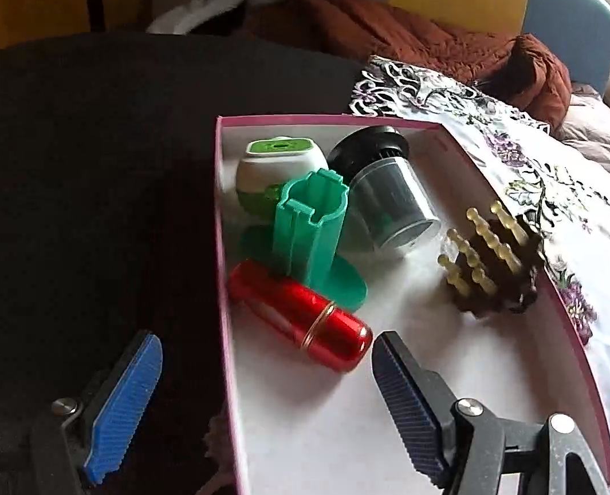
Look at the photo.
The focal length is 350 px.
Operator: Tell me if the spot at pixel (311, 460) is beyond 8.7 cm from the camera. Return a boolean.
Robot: True
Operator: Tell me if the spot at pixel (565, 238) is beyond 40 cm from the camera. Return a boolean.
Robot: False
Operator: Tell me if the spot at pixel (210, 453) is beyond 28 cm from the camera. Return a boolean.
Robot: False
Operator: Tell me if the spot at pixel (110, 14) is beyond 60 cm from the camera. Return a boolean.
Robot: True
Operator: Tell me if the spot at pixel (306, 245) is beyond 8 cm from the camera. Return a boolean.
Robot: True
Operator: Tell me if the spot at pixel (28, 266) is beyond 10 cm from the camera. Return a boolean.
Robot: True
